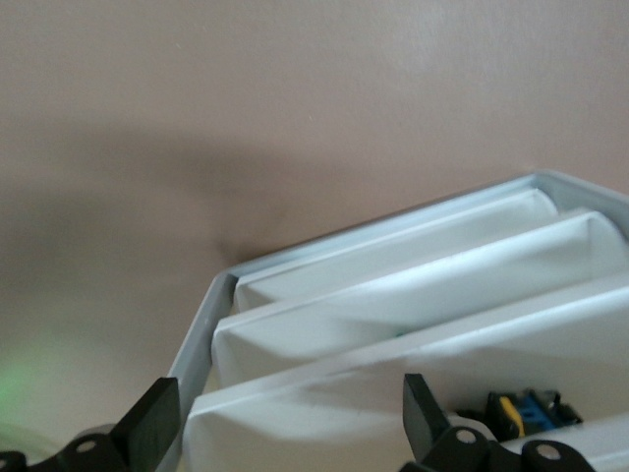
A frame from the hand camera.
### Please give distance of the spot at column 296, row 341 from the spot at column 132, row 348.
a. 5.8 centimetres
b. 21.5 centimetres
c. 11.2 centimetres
b

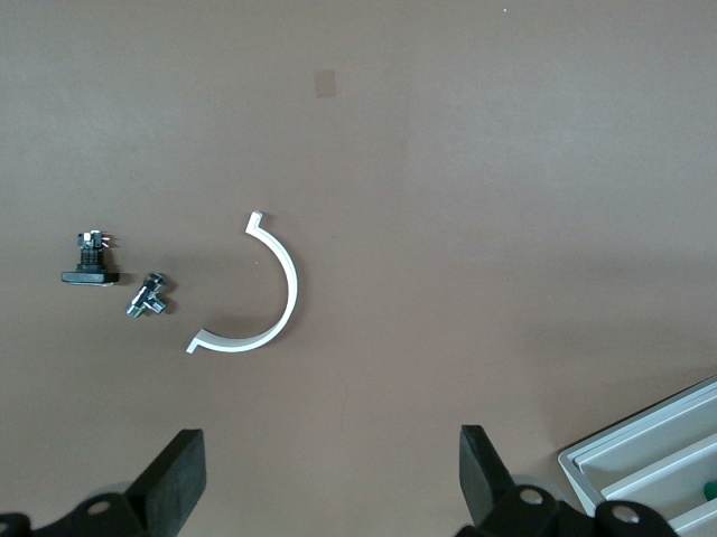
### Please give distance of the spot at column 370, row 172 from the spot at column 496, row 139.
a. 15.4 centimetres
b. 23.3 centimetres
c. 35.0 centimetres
a

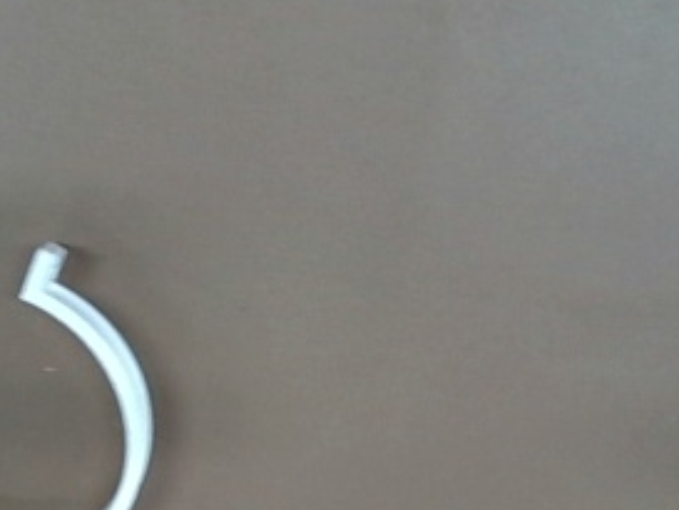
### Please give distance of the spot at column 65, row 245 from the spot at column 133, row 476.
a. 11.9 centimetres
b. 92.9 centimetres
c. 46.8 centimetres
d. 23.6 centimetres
a

